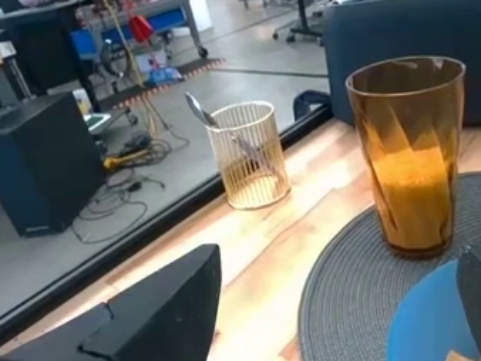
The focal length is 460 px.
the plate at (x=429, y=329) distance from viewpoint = 28 cm.
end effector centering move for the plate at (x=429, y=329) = Right by 7 cm, down by 12 cm.
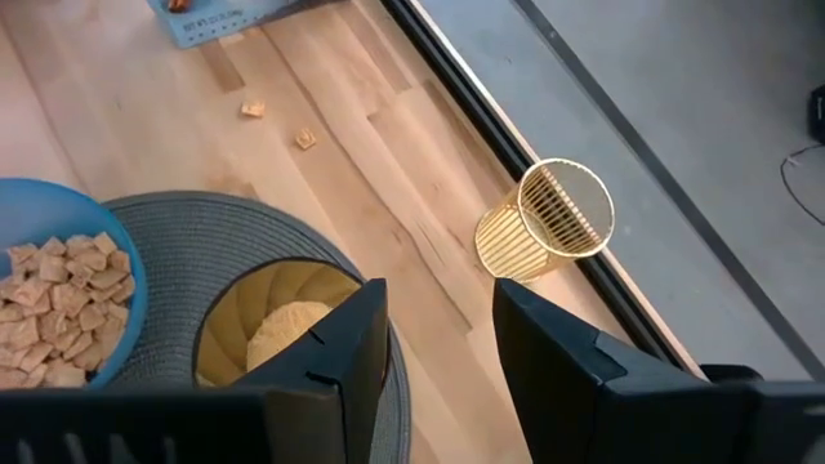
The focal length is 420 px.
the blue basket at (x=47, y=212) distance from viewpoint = 31 cm.
